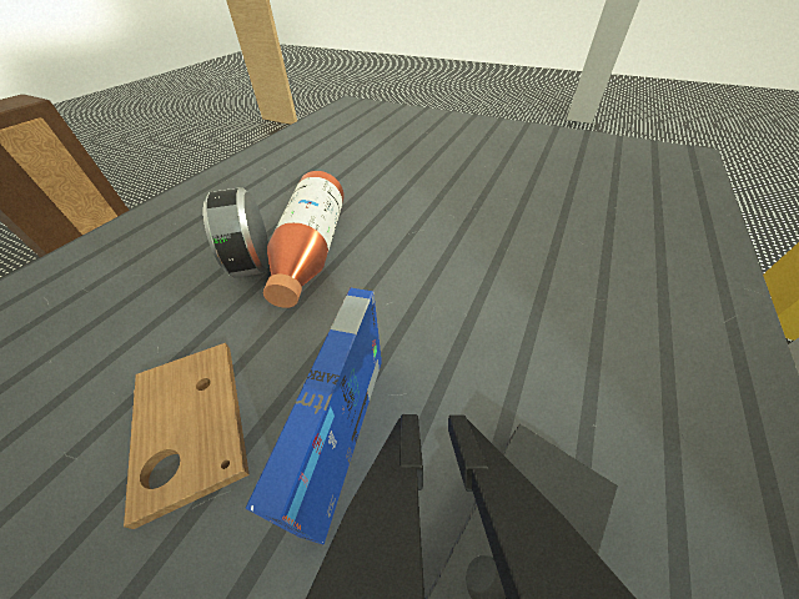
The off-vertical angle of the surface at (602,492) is 90°.
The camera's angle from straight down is 42°.
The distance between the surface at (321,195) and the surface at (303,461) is 28.5 cm.
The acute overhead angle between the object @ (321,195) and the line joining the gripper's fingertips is 89°.
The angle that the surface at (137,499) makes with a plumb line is 90°.
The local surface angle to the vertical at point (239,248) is 15°.
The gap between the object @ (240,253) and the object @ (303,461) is 13.4 cm.
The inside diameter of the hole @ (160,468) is 2.4 cm.
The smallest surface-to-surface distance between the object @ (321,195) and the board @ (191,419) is 4.9 cm.
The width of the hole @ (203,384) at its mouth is 1.1 cm.
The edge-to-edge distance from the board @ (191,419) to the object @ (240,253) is 7.1 cm.
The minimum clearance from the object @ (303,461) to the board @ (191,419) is 4.7 cm.
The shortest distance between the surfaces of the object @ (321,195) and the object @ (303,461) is 7.5 cm.
